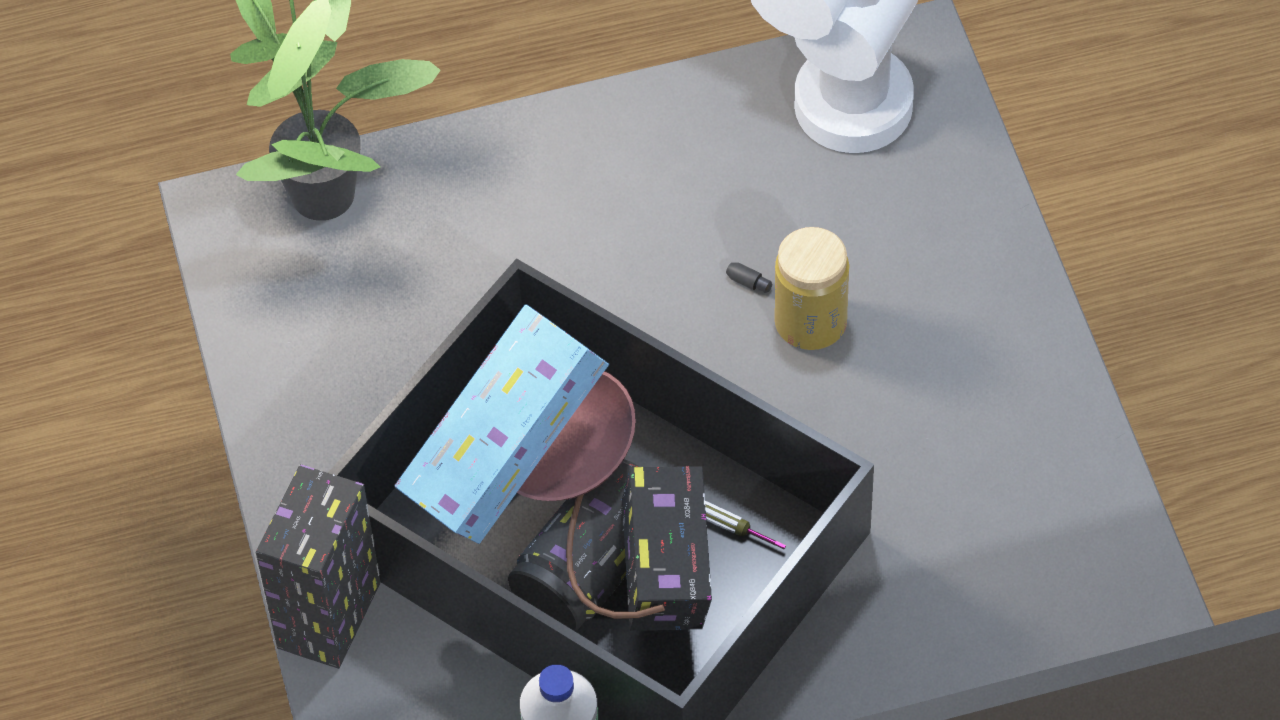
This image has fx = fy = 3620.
measured distance the box @ (666, 547) to the plug @ (748, 277) (metres) = 0.41
the surface at (346, 577) observed depth (metres) = 3.22
the screwdriver @ (734, 523) depth estimate (metres) = 3.34
straight-line distance the surface at (491, 375) to the surface at (498, 564) (metres) = 0.21
range to the plug @ (748, 277) (metres) = 3.49
real distance the surface at (786, 11) to the screwdriver @ (734, 523) (metres) = 0.50
